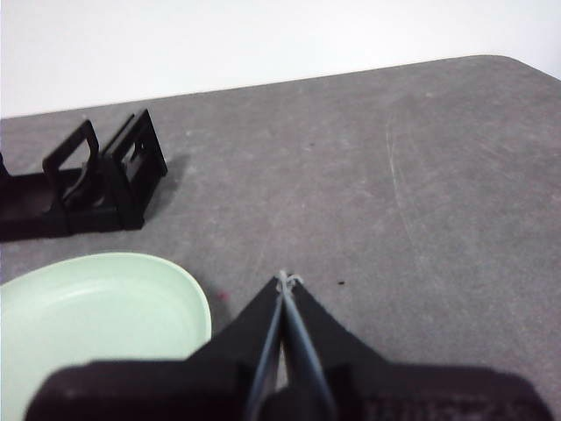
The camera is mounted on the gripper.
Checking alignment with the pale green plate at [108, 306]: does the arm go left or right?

left

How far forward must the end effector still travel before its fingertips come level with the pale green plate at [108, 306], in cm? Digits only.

13.8

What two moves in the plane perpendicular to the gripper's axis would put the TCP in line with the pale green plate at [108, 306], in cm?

left by 13.5 and down by 10.4

